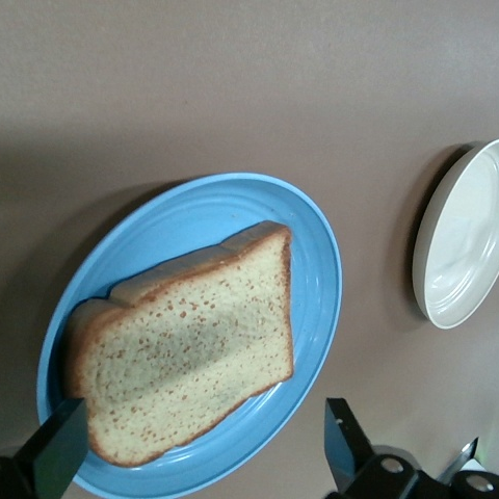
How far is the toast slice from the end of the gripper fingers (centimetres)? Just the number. 5.6
